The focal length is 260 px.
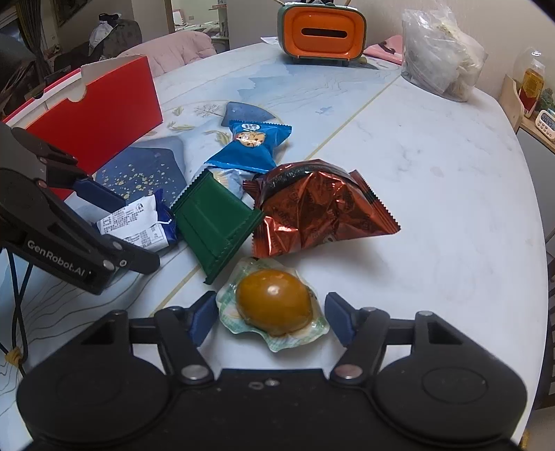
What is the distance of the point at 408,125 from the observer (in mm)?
324

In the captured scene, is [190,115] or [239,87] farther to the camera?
[239,87]

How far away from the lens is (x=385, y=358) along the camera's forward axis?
13.0 cm

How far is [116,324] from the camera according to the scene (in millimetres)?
71

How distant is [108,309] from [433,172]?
0.343 m

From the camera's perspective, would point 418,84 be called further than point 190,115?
Yes

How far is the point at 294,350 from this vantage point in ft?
0.471

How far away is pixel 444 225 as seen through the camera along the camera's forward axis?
8.07 inches

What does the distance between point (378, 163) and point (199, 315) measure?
23.7 centimetres

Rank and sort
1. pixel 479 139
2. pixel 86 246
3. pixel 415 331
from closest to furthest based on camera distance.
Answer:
pixel 415 331 < pixel 86 246 < pixel 479 139

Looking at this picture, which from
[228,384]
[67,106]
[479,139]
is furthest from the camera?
[479,139]

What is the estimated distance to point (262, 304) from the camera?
135 mm

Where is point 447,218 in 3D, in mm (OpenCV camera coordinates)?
(163, -8, 211)

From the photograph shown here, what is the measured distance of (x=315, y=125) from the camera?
0.311 meters

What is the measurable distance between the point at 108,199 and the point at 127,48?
1990 millimetres

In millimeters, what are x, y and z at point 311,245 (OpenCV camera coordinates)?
(22, 13, 172)

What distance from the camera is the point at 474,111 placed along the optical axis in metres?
0.414

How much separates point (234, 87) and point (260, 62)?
17.8cm

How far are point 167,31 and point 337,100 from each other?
212.1 centimetres

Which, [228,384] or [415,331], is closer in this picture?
[228,384]

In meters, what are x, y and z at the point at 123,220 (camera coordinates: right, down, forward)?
(-0.127, -0.005, 0.188)

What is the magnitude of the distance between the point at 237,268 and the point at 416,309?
0.418ft

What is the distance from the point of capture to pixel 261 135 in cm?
22.8
